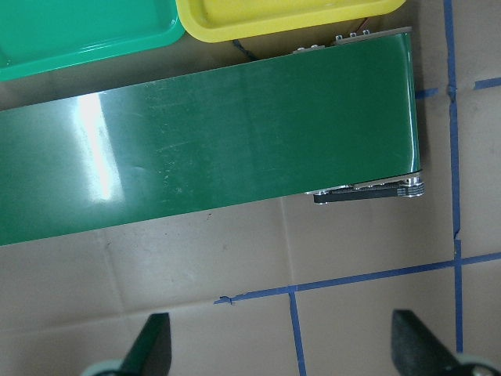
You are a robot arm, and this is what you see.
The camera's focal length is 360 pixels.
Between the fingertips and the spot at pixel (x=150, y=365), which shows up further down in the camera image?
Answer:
the spot at pixel (x=150, y=365)
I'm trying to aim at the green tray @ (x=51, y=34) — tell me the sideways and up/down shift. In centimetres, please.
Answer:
25.4 to the left and 21.6 up
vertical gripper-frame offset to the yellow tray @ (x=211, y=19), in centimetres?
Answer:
23.2 up
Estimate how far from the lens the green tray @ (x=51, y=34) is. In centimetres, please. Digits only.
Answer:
43.2
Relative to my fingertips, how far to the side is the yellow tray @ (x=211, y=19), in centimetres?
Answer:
6.1 to the left
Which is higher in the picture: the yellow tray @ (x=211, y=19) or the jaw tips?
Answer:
the yellow tray @ (x=211, y=19)
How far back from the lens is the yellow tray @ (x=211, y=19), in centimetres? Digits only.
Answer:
43.0
